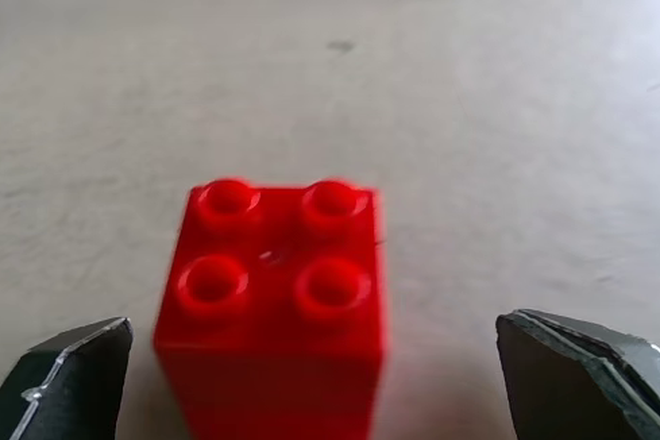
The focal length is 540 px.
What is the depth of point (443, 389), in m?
0.103
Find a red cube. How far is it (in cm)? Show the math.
Location: (269, 334)
Endpoints: (161, 309), (382, 320)
Span in the image = √((382 − 161)² + (320 − 309)²) = 221 px
True span ≈ 3.1 cm
Distance from the camera = focal length × true span ÷ span in the image = 540 × 3.1 ÷ 221 = 7.6 cm
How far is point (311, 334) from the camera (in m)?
0.075
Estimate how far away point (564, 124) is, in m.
0.151
